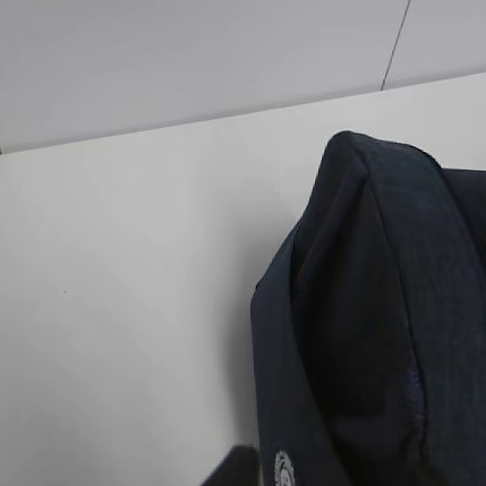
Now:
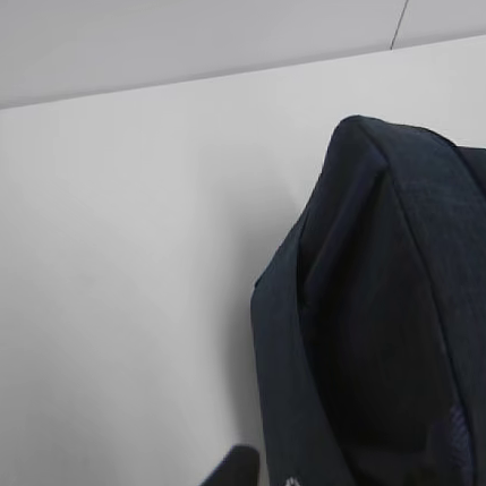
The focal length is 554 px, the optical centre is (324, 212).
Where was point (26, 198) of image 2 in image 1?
[31, 237]
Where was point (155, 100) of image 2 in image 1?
[156, 141]
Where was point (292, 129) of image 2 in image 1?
[288, 167]
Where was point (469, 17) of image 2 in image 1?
[457, 57]
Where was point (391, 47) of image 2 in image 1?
[382, 87]
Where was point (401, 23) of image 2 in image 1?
[391, 64]
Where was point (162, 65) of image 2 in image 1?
[163, 107]
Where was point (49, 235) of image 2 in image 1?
[53, 272]
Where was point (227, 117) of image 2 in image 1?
[225, 156]
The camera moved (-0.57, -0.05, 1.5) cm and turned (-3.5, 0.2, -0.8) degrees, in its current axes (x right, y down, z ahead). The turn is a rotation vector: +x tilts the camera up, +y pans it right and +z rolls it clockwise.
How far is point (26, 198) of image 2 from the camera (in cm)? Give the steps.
Same point in image 1: (31, 237)
Lens distortion: small
With the camera's turn undone = (31, 237) rotated by (3.5, -0.2, 0.8) degrees = (29, 199)
Disparity in x = 29 - 26 = 3 px, too small to triangulate
Depth ≈ 38.2 cm
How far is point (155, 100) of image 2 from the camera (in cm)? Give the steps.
Same point in image 1: (156, 141)
Lens distortion: small
With the camera's turn undone = (156, 141) rotated by (3.5, -0.2, 0.8) degrees = (153, 104)
Disparity in y = 104 - 100 = 4 px, too small to triangulate
Depth ≈ 45.4 cm
